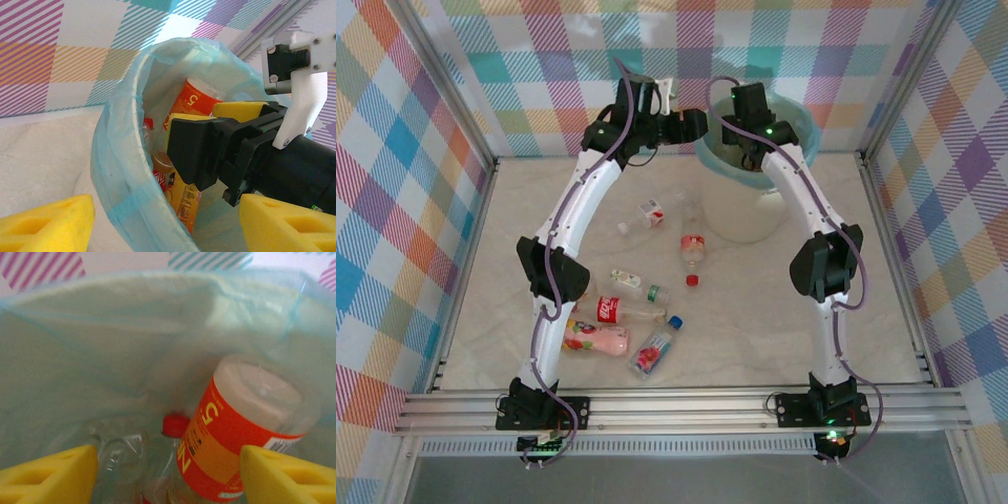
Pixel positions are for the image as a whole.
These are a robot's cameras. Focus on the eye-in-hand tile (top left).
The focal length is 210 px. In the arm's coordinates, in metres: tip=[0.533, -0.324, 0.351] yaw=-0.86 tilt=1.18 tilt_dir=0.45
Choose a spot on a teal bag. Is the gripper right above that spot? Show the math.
Teal bag: pixel (118, 158)
Spot straight below the gripper: (118, 228)
Gap right in the image ≈ -0.014 m
Gap up in the image ≈ 0.037 m
Image right, in the arm's axes = (cos(yaw), sin(yaw)) = (cos(-0.86), sin(-0.86)) = (0.652, -0.758)
Image up, in the arm's axes = (-sin(yaw), cos(yaw)) = (0.758, 0.652)
Move = gap right × image right + gap up × image up = -0.014 × (0.652, -0.758) + 0.037 × (0.758, 0.652) = (0.019, 0.035) m
New position = tip + move = (0.533, -0.324) + (0.019, 0.035) = (0.552, -0.289) m
Length of the move = √(0.019² + 0.035²) = 0.040 m
Lined up (within 0.02 m)? 0.040 ≥ 0.02, so no
